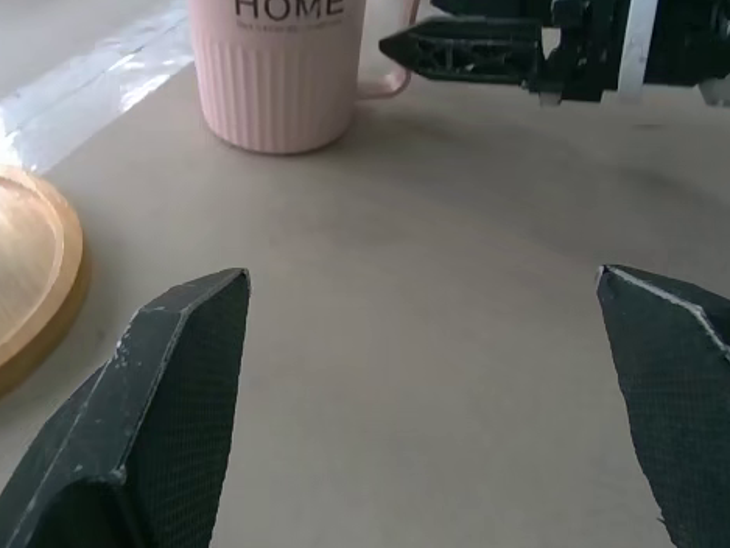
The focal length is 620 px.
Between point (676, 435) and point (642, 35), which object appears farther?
point (642, 35)

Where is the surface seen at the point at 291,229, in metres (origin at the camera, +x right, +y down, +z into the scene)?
(-0.031, -0.019, 0.259)

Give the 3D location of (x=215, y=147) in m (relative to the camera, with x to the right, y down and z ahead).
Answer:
(-0.072, -0.061, 0.294)

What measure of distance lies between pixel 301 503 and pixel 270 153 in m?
0.170

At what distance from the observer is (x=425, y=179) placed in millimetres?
286

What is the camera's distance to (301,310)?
229mm

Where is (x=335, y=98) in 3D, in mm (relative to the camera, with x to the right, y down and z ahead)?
(-14, -83, 288)

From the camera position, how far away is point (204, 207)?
0.264 m

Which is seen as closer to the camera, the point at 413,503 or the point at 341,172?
the point at 413,503

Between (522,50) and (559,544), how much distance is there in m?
0.192

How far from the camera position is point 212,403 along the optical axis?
0.081 m

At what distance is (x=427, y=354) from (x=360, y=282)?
0.134ft

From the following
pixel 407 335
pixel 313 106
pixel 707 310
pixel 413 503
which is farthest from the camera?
pixel 313 106

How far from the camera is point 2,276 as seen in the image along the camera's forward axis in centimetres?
21.8

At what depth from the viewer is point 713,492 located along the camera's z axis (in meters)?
0.071

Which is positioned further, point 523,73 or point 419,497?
point 523,73

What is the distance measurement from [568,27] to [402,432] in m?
0.179

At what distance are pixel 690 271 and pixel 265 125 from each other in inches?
7.76

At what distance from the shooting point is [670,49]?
0.781 feet

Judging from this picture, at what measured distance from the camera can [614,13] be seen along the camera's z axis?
24.1cm

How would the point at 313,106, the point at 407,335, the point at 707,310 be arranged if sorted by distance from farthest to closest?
the point at 313,106 → the point at 407,335 → the point at 707,310

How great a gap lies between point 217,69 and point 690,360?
243 mm

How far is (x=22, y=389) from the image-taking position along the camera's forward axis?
0.650 ft
